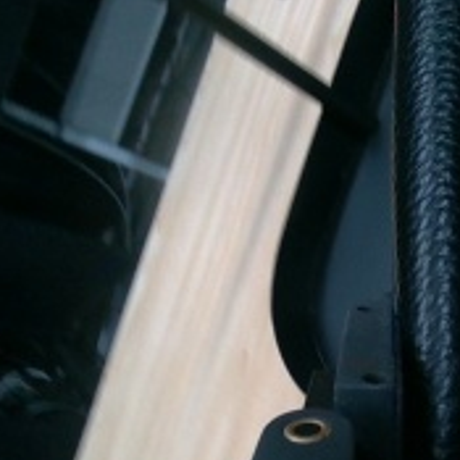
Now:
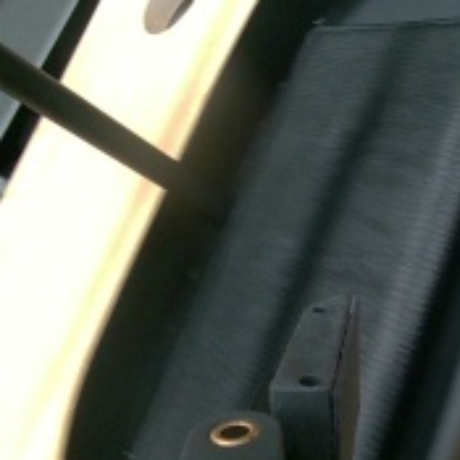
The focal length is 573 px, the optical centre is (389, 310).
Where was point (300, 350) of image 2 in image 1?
on the gripper
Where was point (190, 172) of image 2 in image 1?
[340, 87]
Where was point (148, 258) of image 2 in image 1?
[314, 156]
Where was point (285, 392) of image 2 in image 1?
on the gripper
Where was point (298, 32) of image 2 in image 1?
out of view
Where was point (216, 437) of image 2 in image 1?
on the gripper
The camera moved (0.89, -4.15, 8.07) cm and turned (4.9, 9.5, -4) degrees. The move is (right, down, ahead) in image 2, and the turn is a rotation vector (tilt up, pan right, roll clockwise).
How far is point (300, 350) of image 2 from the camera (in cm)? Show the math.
In image 1: it moves with the camera, so can't triangulate
Depth ≈ 8.5 cm
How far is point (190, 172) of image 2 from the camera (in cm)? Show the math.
In image 1: (340, 87)
Lens distortion: small
Without the rotation = (340, 87) rotated by (-4.9, -9.5, 4) degrees = (259, 131)
Disparity in x = 259 - 190 = 69 px
Pixels from centre = 259 - 389 = -130 px
Depth = (focal length * move right - pixels from centre * move ahead) / disparity = (573 * 0.89 - (-130) * 8.07) / 69 = (509.97 - (-1049.1)) / 69 = 1559.07 / 69 = 22.6 cm
